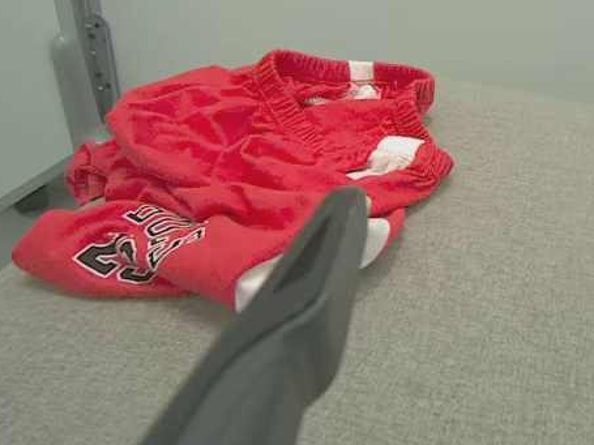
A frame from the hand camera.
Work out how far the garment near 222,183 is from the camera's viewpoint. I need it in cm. 31.8 centimeters
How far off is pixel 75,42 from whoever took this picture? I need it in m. 0.905 meters
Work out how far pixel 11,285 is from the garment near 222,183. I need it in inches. 4.2 inches
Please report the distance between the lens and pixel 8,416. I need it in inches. 10.4 inches
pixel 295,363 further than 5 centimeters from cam Yes
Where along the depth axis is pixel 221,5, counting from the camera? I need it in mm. 919 millimeters
